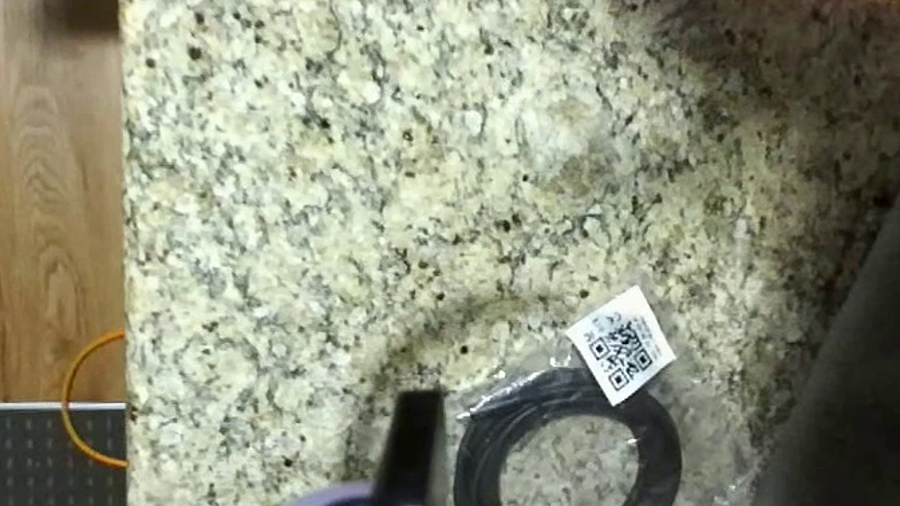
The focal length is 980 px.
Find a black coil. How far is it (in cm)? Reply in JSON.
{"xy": [560, 395], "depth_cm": 54.2}
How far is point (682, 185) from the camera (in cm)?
55.8
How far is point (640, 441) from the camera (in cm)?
57.8
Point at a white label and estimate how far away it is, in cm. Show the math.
Position in the image: (619, 342)
Edges: (600, 306), (648, 381)
Size in pixels = √((648 − 600)² + (381 − 306)²) = 89 px
Physical size ≈ 5.0 cm
Depth = focal length × physical size / size in pixels = 980 × 5.0 / 89 = 55.1 cm
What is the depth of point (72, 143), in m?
1.272
